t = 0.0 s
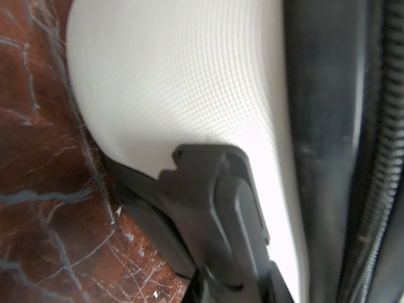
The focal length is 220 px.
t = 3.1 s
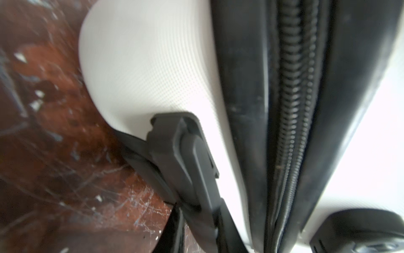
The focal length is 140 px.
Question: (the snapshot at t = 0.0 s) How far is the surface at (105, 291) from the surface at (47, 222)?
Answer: approximately 4.4 cm

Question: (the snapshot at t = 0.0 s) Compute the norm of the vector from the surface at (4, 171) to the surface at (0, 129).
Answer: approximately 1.2 cm

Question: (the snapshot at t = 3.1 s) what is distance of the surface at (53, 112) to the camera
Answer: approximately 7.5 cm

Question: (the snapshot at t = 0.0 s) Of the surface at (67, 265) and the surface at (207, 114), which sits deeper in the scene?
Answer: the surface at (67, 265)

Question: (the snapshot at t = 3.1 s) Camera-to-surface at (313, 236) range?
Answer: approximately 8.3 cm

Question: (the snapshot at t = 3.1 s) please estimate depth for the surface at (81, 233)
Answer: approximately 8.3 cm

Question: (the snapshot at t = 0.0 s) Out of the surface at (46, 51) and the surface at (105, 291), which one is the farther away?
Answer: the surface at (105, 291)

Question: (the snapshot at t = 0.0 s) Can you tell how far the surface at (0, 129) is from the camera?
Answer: approximately 8.0 cm

